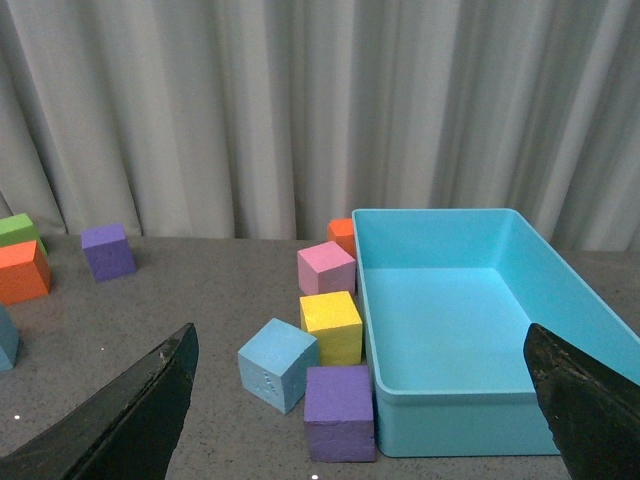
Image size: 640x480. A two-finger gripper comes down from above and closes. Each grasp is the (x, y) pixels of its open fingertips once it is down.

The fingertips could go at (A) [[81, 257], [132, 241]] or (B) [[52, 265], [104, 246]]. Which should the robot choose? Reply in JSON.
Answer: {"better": "A", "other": "finger_hits_object"}

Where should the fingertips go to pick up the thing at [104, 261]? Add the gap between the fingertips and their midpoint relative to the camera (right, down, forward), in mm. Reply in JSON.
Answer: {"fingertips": [[79, 259], [135, 245]], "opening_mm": 81, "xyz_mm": [-332, 11, 620]}

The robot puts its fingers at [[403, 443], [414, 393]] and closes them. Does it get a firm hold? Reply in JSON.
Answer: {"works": true}

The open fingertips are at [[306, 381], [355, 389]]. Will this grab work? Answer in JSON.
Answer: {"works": false, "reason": "misses"}

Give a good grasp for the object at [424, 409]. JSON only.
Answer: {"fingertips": [[350, 368], [390, 368]]}

